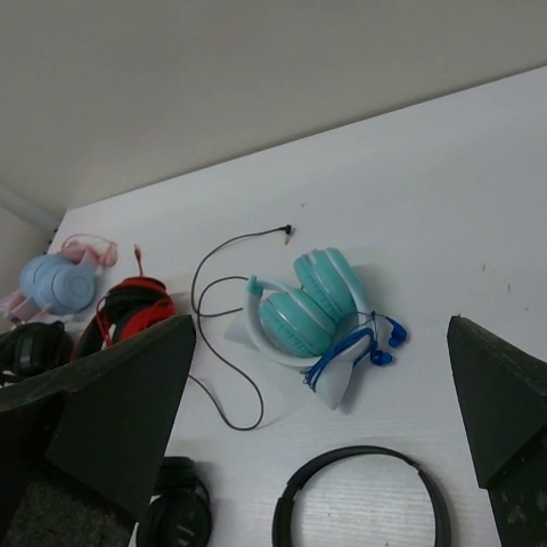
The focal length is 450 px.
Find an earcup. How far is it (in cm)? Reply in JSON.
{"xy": [292, 316], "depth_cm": 45.7}
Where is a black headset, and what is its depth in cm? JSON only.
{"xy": [284, 507], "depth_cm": 42.1}
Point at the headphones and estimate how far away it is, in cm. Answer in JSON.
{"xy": [35, 348], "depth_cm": 62.2}
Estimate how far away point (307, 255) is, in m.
0.493
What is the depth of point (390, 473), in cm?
41.2
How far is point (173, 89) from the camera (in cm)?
65.7
